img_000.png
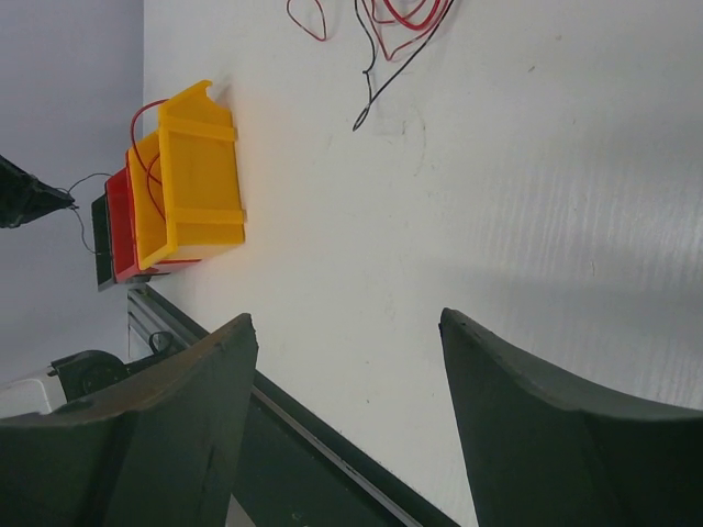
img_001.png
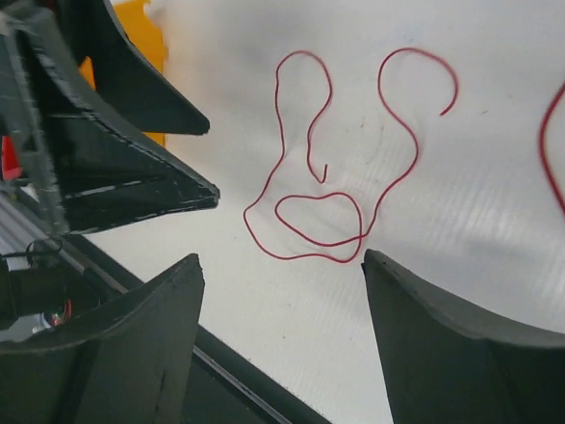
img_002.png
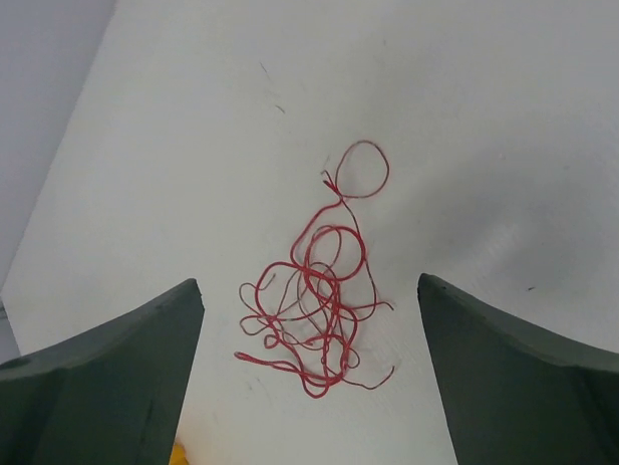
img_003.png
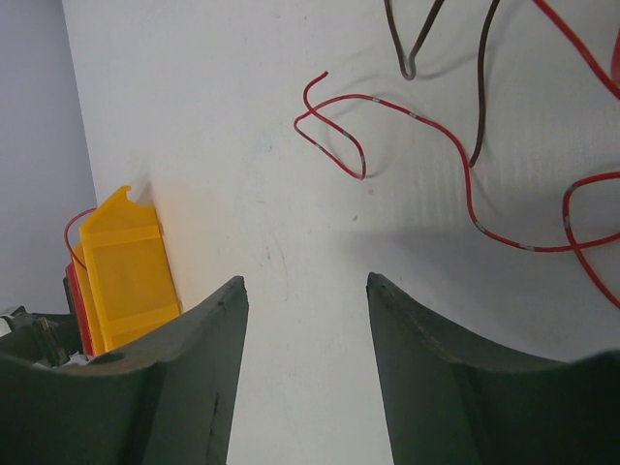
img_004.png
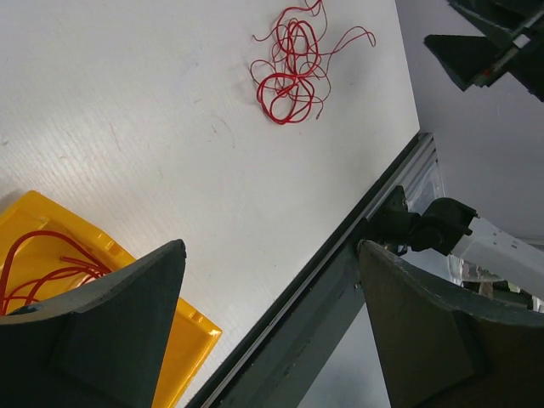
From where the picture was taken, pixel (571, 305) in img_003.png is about 4.5 inches away.
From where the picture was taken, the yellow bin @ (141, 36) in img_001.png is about 15.9 inches away.
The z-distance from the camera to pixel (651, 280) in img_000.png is 6.9 inches.
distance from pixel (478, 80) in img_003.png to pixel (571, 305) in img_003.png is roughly 3.0 inches
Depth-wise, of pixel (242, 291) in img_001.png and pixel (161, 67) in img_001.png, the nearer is pixel (242, 291) in img_001.png.
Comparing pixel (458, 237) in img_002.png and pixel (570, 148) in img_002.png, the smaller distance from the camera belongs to pixel (570, 148) in img_002.png.
